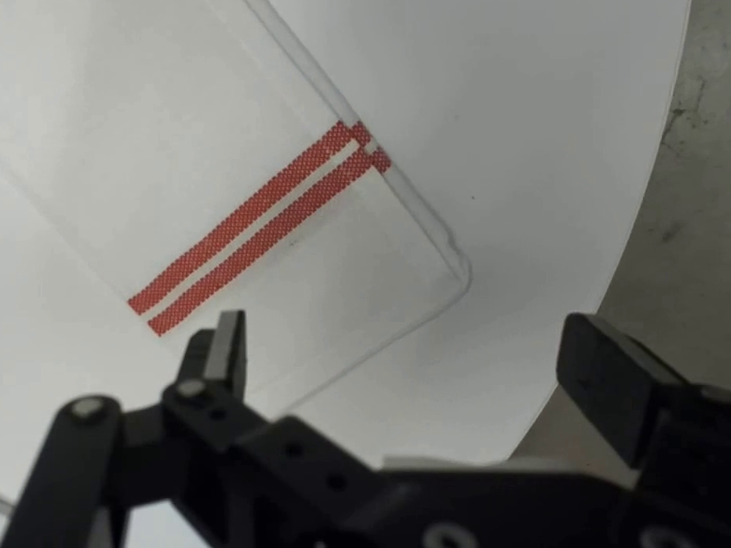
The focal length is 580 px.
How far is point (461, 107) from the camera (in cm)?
24.7
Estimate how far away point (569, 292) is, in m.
0.272
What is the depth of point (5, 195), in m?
0.271
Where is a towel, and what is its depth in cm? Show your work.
Position in the image: (115, 88)
Opposite edges: (54, 226), (263, 27)
Apparent size = √((263 − 54)² + (226 − 27)²) = 289 px
True size ≈ 13.4 cm
Depth = focal length × true size ÷ apparent size = 580 × 13.4 ÷ 289 = 26.9 cm
